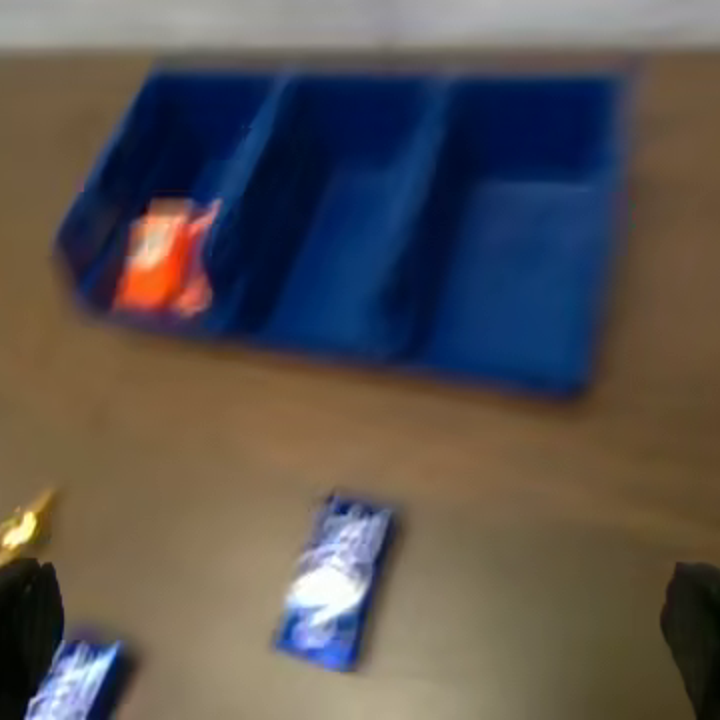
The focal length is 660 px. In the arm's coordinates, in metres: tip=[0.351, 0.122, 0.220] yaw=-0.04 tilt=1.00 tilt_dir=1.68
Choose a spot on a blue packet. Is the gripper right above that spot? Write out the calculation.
Blue packet: at (339, 581)
Spot straight below the gripper: (479, 668)
Gap right in the picture: about -0.061 m
Gap up in the picture: about 0.036 m
Picture right, in the arm's axes = (cos(yaw), sin(yaw)) = (cos(-0.04), sin(-0.04)) = (0.999, -0.040)
Picture up, in the arm's axes = (-sin(yaw), cos(yaw)) = (0.040, 0.999)
Move = gap right * picture right + gap up * picture up = -0.061 * (0.999, -0.040) + 0.036 * (0.040, 0.999) = (-0.059, 0.038) m
Target = tip + move = (0.351, 0.122) + (-0.059, 0.038) = (0.292, 0.160) m
Distance to move = sqrt((-0.059)^2 + 0.038^2) = 0.070 m
Lined up (within 0.02 m)? 0.070 >= 0.02, so no
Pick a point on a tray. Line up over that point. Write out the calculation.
Tray: at (535, 301)
Spot straight below the gripper: (479, 668)
Gap right in the picture: about 0.041 m
Gap up in the picture: about 0.194 m
Picture right, in the arm's axes = (cos(yaw), sin(yaw)) = (cos(-0.04), sin(-0.04)) = (0.999, -0.040)
Picture up, in the arm's axes = (-sin(yaw), cos(yaw)) = (0.040, 0.999)
Move = gap right * picture right + gap up * picture up = 0.041 * (0.999, -0.040) + 0.194 * (0.040, 0.999) = (0.049, 0.192) m
Target = tip + move = (0.351, 0.122) + (0.049, 0.192) = (0.400, 0.314) m
Distance to move = sqrt(0.049^2 + 0.192^2) = 0.198 m
Lined up already (within 0.02 m)? 0.198 >= 0.02, so no
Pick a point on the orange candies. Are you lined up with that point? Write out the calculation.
Orange candies: at (165, 265)
Spot straight below the gripper: (479, 668)
Gap right in the picture: about -0.181 m
Gap up in the picture: about 0.226 m
Picture right, in the arm's axes = (cos(yaw), sin(yaw)) = (cos(-0.04), sin(-0.04)) = (0.999, -0.040)
Picture up, in the arm's axes = (-sin(yaw), cos(yaw)) = (0.040, 0.999)
Move = gap right * picture right + gap up * picture up = -0.181 * (0.999, -0.040) + 0.226 * (0.040, 0.999) = (-0.172, 0.233) m
Target = tip + move = (0.351, 0.122) + (-0.172, 0.233) = (0.179, 0.355) m
Distance to move = sqrt((-0.172)^2 + 0.233^2) = 0.290 m
Lined up (within 0.02 m)? 0.290 >= 0.02, so no
